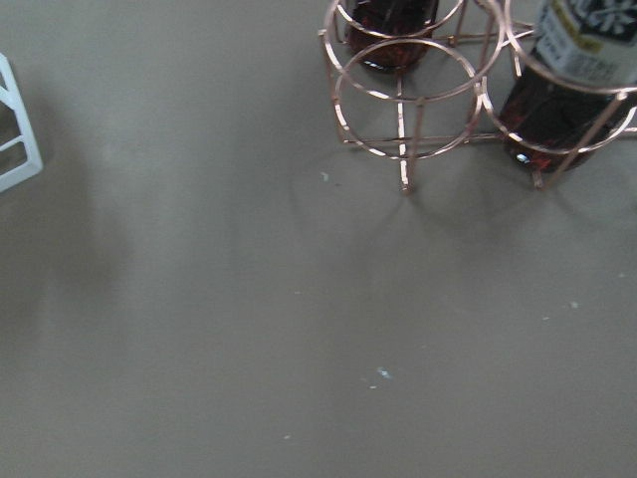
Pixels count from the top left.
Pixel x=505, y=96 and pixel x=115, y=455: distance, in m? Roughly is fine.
~0.37 meters
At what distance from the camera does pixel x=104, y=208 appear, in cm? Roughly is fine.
~35 centimeters
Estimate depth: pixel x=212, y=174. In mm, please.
~350 millimeters
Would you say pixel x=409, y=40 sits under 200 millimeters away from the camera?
no
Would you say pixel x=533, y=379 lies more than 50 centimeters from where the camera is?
no
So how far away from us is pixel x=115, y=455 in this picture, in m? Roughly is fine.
~0.30 meters
